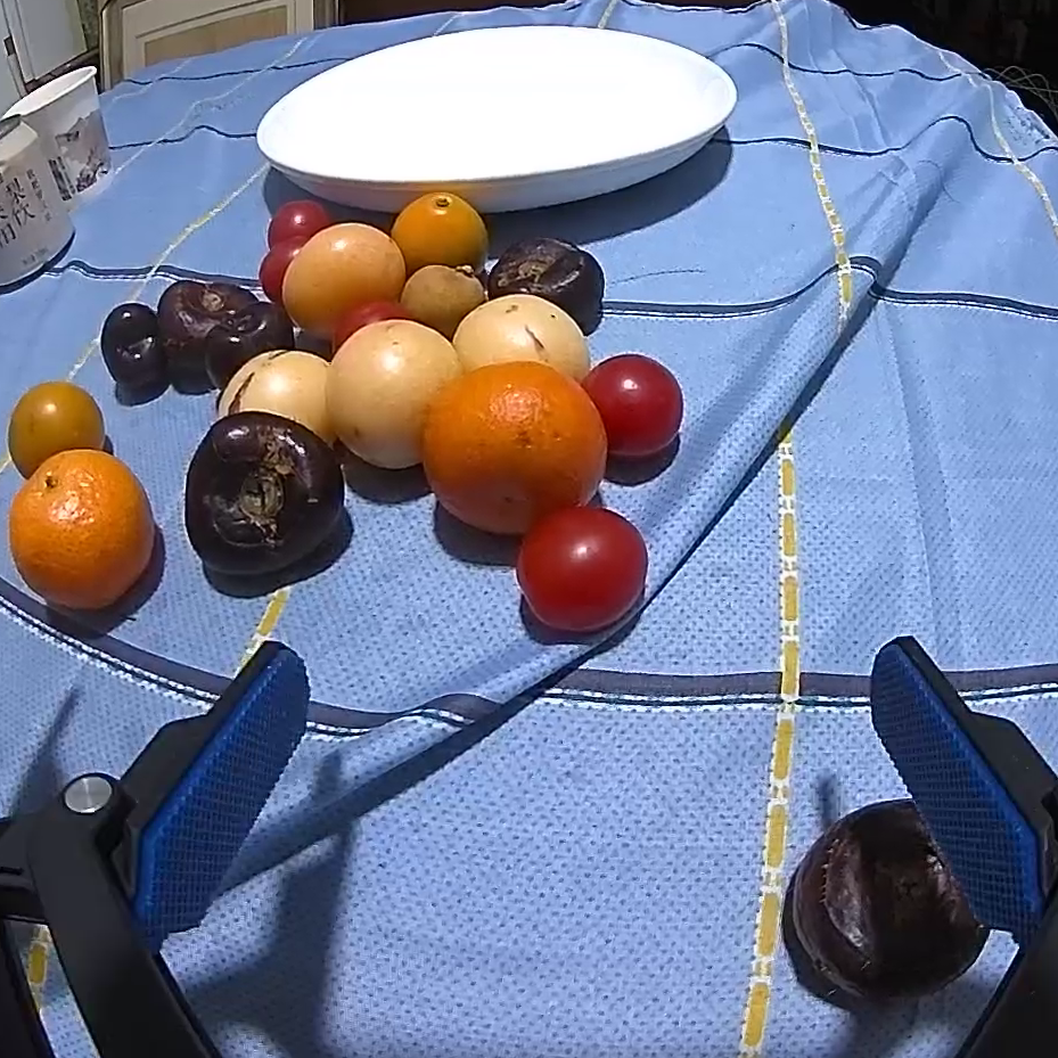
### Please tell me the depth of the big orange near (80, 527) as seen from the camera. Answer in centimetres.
The depth is 15 centimetres.

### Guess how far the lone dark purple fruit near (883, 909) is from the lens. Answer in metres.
Somewhere near 0.10 metres.

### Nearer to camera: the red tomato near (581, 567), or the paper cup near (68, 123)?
Should be the red tomato.

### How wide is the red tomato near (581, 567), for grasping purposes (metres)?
The red tomato near (581, 567): about 0.03 metres.

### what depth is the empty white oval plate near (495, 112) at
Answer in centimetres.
38 centimetres.

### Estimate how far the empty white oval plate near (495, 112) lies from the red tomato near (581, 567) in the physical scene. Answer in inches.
Approximately 13 inches.

